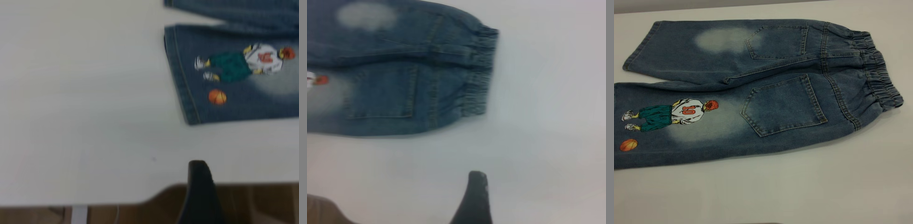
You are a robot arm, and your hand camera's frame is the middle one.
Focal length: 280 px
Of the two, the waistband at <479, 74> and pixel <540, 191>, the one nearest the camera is pixel <540, 191>.
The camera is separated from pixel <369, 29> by 0.574 metres.
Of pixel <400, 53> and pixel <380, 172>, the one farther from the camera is pixel <400, 53>.
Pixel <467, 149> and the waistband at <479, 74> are 0.140 metres apart.
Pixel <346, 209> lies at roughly 0.402 metres from the camera.
